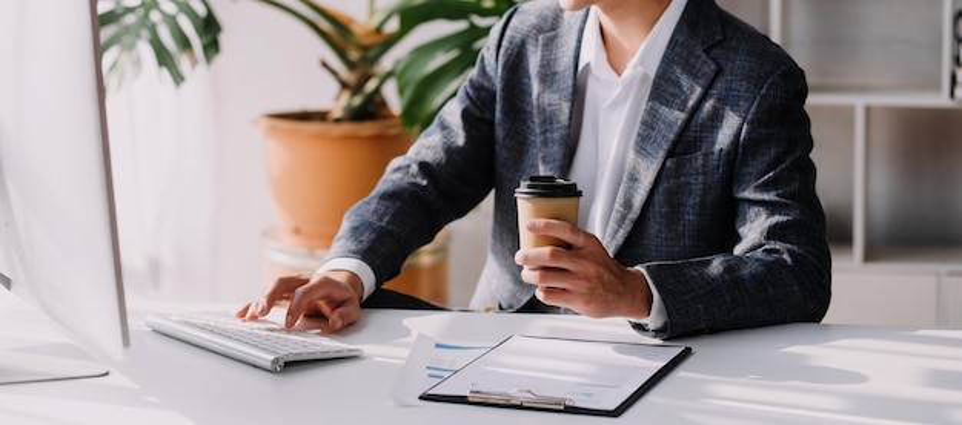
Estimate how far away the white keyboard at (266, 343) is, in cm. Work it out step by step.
Opposite edges: (144, 320), (361, 354)
Physical span ≈ 24.4 cm
Apparent span = sqrt((361 - 144)^2 + (354 - 320)^2) = 220 px
Focal length ≈ 1380 px
Depth = focal length * physical span / apparent span = 1380 * 24.4 / 220 = 153.1 cm
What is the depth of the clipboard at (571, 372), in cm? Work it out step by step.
Opposite edges: (419, 397), (690, 348)
Physical span ≈ 27.8 cm
Apparent span = sqrt((690 - 419)^2 + (397 - 348)^2) = 275 px
Depth = focal length * physical span / apparent span = 1380 * 27.8 / 275 = 139.5 cm
